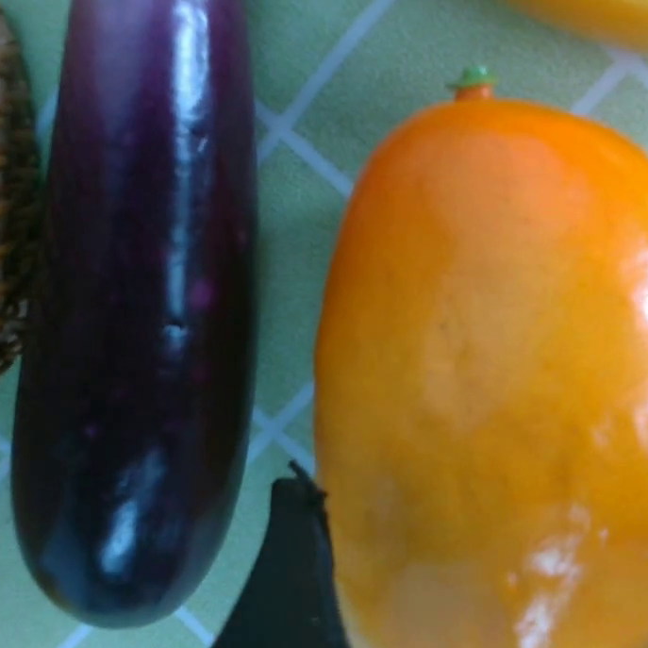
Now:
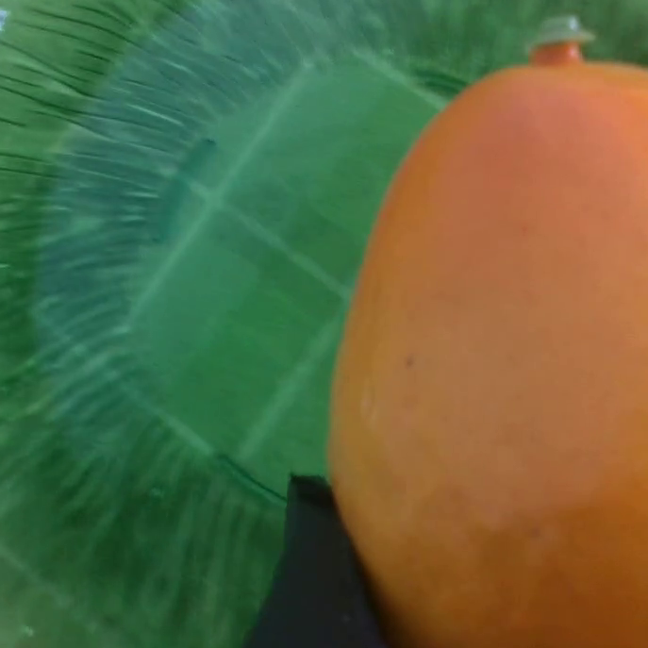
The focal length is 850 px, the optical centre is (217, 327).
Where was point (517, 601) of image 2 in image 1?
moved
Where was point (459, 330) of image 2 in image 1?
moved
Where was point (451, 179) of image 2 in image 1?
moved
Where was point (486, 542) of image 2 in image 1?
moved
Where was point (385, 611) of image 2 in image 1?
on the gripper
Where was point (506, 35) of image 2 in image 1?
out of view
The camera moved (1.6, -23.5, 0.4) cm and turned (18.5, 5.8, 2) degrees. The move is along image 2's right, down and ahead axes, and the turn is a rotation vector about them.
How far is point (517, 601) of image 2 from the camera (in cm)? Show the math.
In image 1: it moved, so can't triangulate
Estimated depth ≈ 7.8 cm
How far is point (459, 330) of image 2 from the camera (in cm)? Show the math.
In image 1: it moved, so can't triangulate
Estimated depth ≈ 8.2 cm
